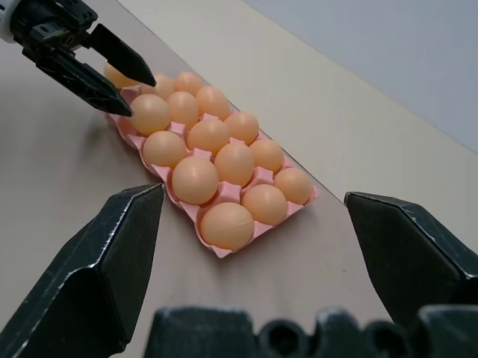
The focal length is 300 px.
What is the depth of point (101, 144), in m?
0.312
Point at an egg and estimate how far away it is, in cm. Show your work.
Pixel: (226, 227)
Edge pixels: (202, 219), (253, 232)
Apparent span = √((253 − 202)² + (232 − 219)²) = 53 px
Physical span ≈ 4.2 cm
Depth = focal length × physical span ÷ apparent span = 300 × 4.2 ÷ 53 = 23.8 cm
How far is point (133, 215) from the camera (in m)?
0.072
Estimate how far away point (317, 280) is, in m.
0.261
